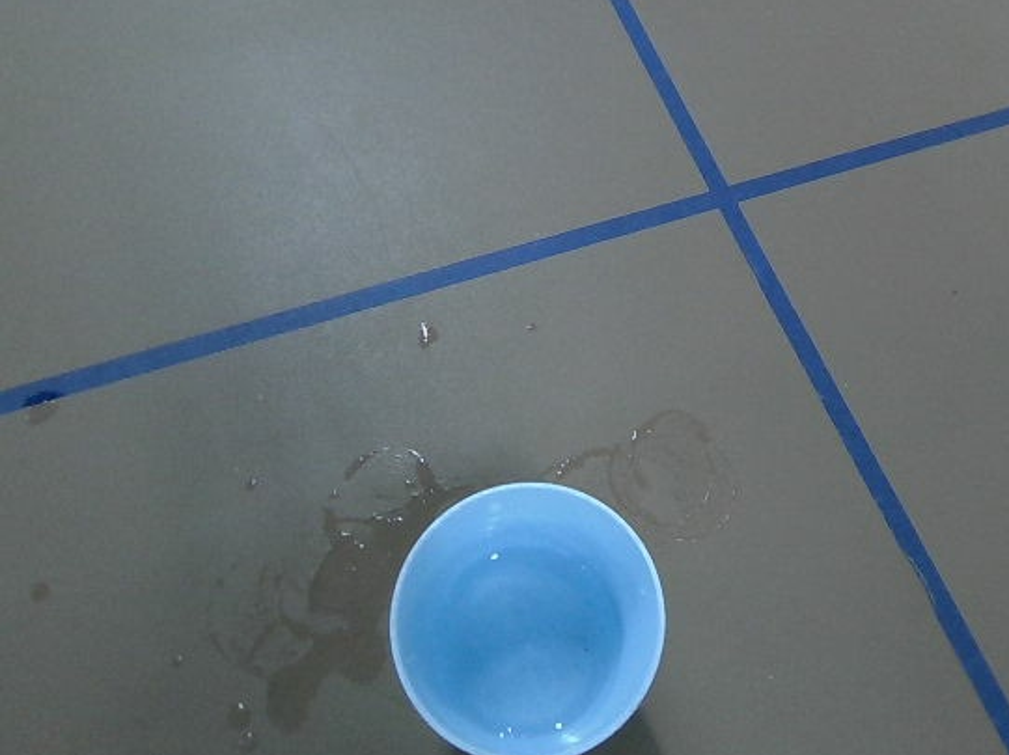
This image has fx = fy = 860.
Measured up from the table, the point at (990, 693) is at 0.0 cm.
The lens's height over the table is 33.7 cm.
